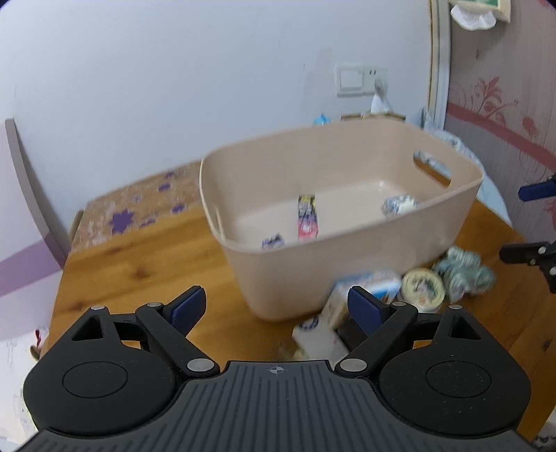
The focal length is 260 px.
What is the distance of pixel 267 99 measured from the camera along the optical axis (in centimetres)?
55.4

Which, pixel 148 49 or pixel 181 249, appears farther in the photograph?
pixel 148 49

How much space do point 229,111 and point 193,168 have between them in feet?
0.504

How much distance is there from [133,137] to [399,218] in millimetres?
548

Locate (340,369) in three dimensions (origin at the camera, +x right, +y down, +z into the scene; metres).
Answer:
(0.016, 0.037, 0.060)

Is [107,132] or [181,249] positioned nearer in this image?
[181,249]

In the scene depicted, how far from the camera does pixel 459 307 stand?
8.4 cm

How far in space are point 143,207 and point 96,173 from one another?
0.623 feet

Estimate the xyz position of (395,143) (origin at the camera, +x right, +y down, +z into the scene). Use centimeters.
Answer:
(18.4, -13.2, 36.1)

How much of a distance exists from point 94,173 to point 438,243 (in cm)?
66.8

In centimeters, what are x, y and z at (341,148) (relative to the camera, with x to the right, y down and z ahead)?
(9.5, -11.9, 36.5)

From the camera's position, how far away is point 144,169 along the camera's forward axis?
1.771 ft

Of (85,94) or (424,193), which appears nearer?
(424,193)

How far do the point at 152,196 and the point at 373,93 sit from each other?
635 millimetres

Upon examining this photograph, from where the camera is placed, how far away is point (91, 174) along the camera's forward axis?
1.594 ft

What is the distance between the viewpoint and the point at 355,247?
0.613ft

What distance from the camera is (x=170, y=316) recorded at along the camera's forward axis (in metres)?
0.101

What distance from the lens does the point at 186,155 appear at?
56.3 cm

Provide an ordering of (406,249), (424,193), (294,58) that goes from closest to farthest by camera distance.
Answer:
1. (406,249)
2. (424,193)
3. (294,58)

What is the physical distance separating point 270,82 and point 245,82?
0.192ft

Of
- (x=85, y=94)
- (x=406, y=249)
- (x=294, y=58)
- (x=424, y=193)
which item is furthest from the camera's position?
(x=294, y=58)

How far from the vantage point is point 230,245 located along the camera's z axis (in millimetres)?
174

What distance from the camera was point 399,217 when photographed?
0.179 metres
